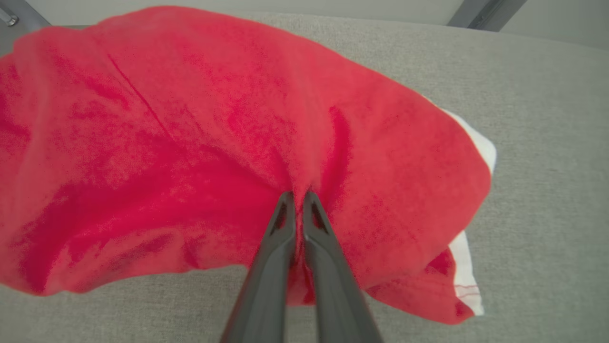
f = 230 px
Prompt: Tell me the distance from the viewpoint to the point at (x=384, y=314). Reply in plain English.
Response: Depth: 14.0 cm.

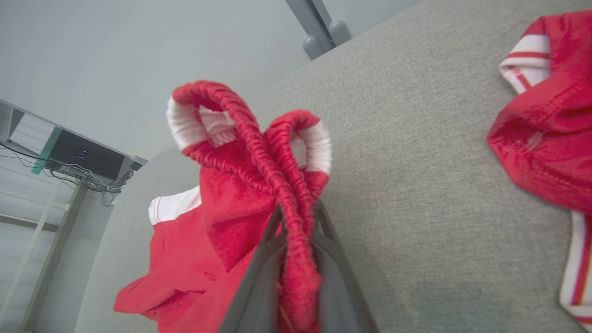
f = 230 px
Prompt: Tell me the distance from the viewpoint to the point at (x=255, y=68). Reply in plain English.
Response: Depth: 64.3 cm.

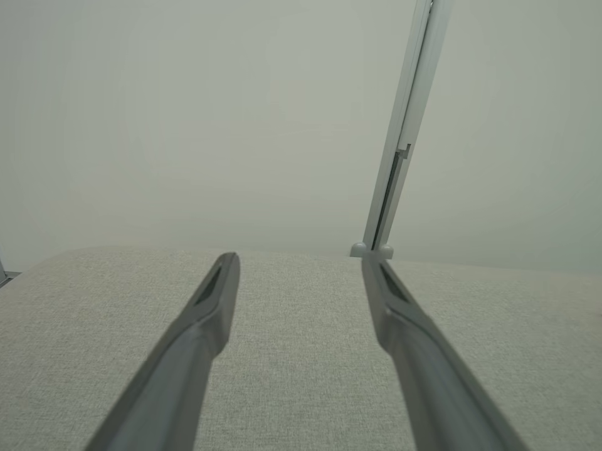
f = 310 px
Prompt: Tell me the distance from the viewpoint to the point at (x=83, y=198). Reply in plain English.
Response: Depth: 74.1 cm.

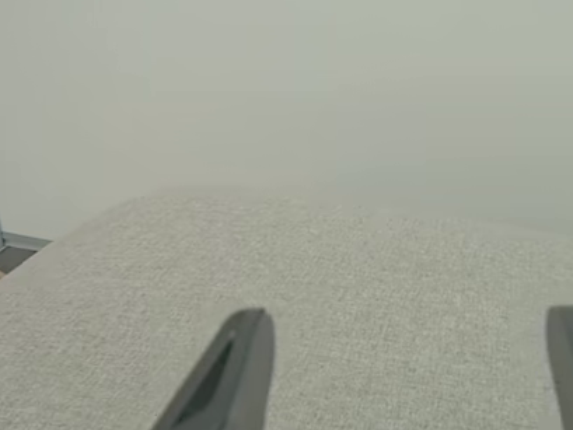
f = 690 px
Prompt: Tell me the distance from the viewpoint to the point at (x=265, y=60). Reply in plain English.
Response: Depth: 79.9 cm.

